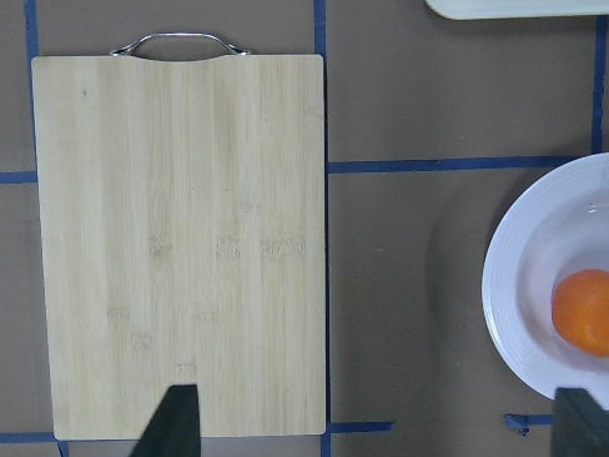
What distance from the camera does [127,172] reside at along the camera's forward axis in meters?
0.489

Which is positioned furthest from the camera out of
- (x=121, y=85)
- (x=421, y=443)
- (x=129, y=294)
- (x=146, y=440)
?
(x=421, y=443)

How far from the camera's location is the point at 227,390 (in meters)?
0.515

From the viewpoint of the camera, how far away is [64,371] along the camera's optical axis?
1.690 ft

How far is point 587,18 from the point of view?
48.4 centimetres

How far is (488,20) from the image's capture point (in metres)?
0.483

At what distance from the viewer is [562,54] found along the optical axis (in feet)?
1.604

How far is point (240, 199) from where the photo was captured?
49.4 centimetres

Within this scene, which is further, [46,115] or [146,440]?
[46,115]

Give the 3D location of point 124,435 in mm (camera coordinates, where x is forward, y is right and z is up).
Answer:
(523, -161, -184)

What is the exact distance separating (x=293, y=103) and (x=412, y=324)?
0.222m

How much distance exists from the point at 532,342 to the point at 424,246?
0.400ft

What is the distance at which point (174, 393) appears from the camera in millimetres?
144

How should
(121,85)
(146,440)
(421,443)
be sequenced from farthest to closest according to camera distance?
1. (421,443)
2. (121,85)
3. (146,440)

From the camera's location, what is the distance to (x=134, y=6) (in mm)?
478

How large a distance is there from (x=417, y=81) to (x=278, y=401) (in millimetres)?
303

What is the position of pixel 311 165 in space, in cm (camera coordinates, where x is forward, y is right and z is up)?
(49.0, 0.6, 5.4)

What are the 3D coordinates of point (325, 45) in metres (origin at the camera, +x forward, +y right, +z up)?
(0.485, 0.017, 0.154)

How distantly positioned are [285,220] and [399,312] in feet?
0.439

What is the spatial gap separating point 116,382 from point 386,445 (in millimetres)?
250

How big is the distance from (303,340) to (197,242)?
0.125m

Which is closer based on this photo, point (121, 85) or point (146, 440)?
point (146, 440)

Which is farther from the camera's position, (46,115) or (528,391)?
(528,391)
